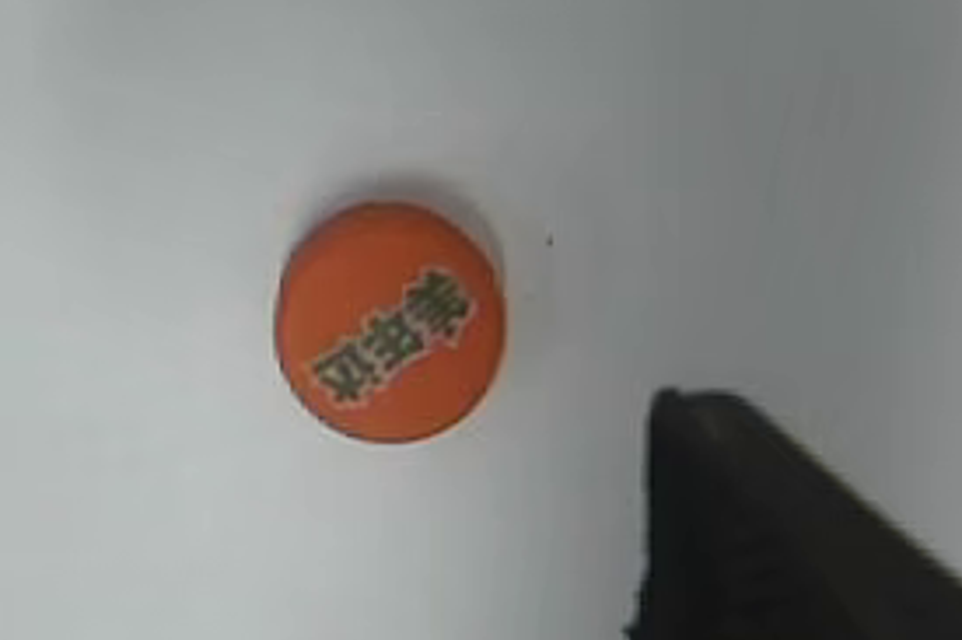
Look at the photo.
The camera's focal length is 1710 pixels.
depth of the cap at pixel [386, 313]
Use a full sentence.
Looking through the camera, the cap at pixel [386, 313] is about 8.4 in away.
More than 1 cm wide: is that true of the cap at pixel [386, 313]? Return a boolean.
true
